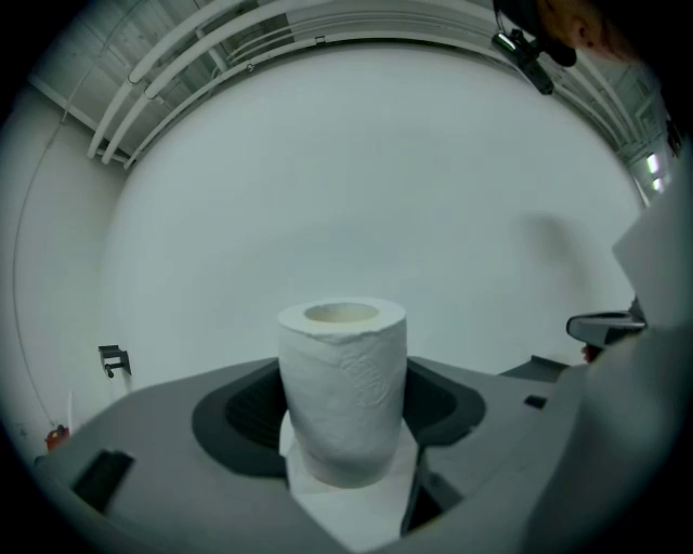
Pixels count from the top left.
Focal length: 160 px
Out of the spot at [271, 150] and the spot at [204, 334], closest to the camera is the spot at [204, 334].
Looking through the camera, the spot at [259, 154] is about 28.3 centimetres away.
Seen from the camera, the spot at [222, 338] lies at a depth of 23.2 centimetres.
In camera coordinates, the spot at [337, 240] has a depth of 23.1 centimetres.
